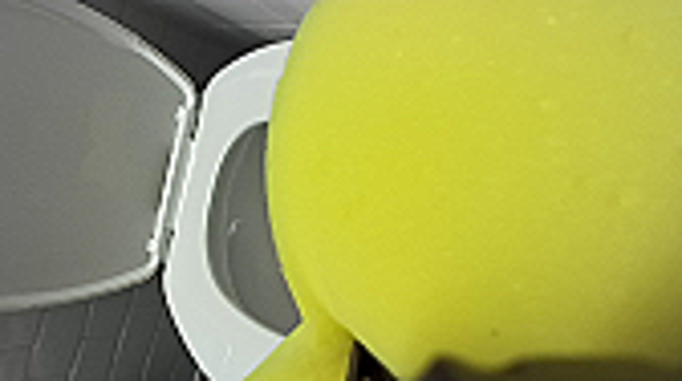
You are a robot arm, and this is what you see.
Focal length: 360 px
**Report the depth value at the raised lid located at (x=83, y=151). (in centimetres)**
44.1 cm

**How far is point (x=152, y=22) from where the picture was taken in centimetres?**
62.6 cm

**How far is point (x=83, y=220) from where the picture was taken in centimetres?**
45.0 cm

**Point (x=265, y=338) or point (x=83, y=180), which one's closer?**
point (x=265, y=338)

**How far is point (x=42, y=168) from me, looking through this camera in centimetres?**
41.9 cm

**Camera-wise, point (x=91, y=326) or point (x=196, y=139), which is closer?**
point (x=196, y=139)

